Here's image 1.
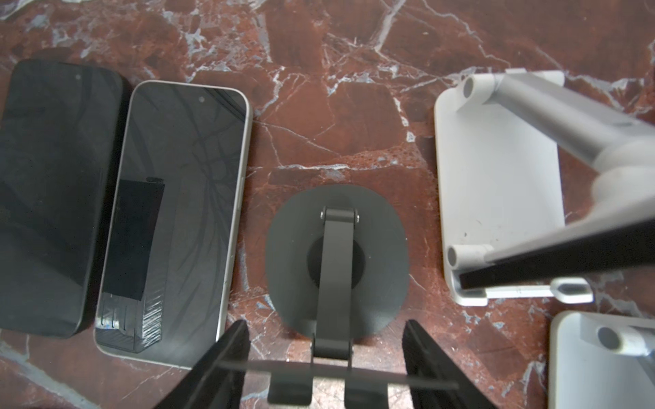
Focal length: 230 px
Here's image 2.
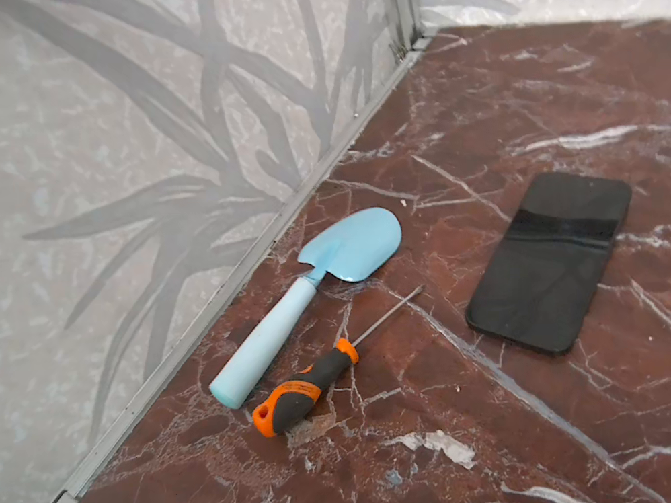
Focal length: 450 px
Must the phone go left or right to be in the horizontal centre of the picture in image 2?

left

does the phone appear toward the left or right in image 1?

left

